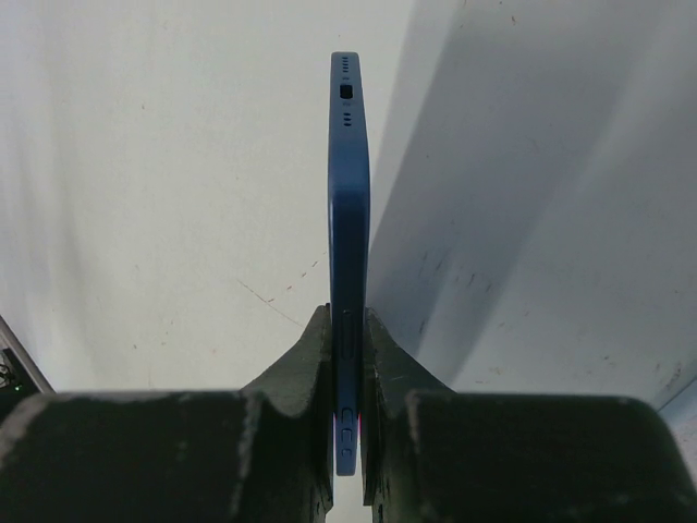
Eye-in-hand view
Compare the depth of the spot at x=228, y=61 and the spot at x=557, y=111; which is closer to the camera? Answer in a sentence.
=> The spot at x=557, y=111 is nearer.
For this image, determine the depth of the spot at x=674, y=71. Report lengths in cm. Answer in a sentence.
=> It's roughly 11.8 centimeters from the lens.
Is distance camera to the spot at x=23, y=252 smaller than 130 centimeters? Return a boolean.
=> True
Quick one: the spot at x=157, y=19 or the spot at x=74, y=190, which is farther out from the camera? Tell me briefly.
=> Looks like the spot at x=74, y=190.
